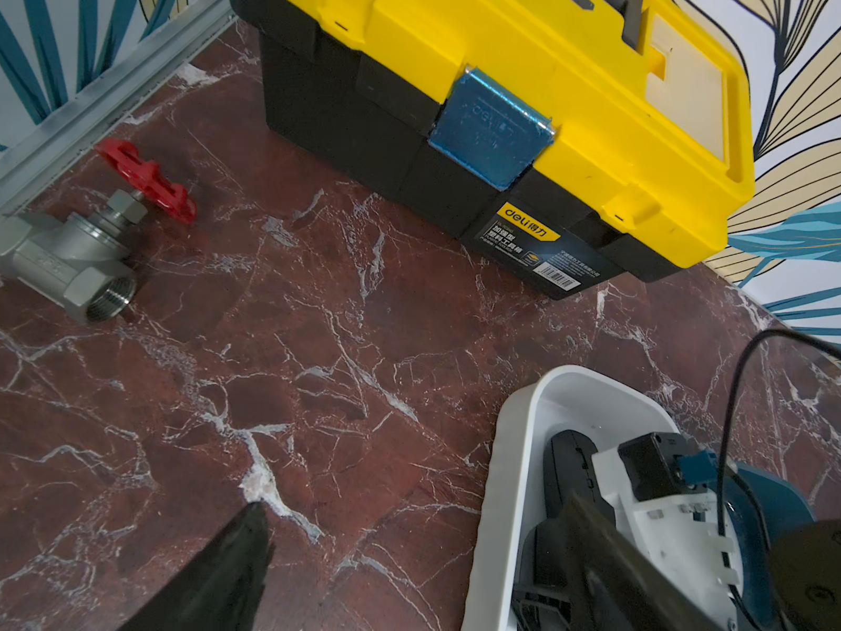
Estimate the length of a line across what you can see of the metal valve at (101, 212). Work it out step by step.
True size ≈ 9.4 cm
Endpoints: (39, 292), (143, 161)
Size in pixels = sqrt((143 - 39)^2 + (292 - 161)^2) = 167 px
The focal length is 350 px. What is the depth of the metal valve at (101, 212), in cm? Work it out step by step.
Depth = focal length * true size / size in pixels = 350 * 9.4 / 167 = 19.7 cm
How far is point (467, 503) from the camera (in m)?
0.288
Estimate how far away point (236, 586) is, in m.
0.077
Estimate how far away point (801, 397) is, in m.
0.493
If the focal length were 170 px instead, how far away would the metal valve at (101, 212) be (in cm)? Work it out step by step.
Depth = focal length * true size / size in pixels = 170 * 9.4 / 167 = 9.6 cm
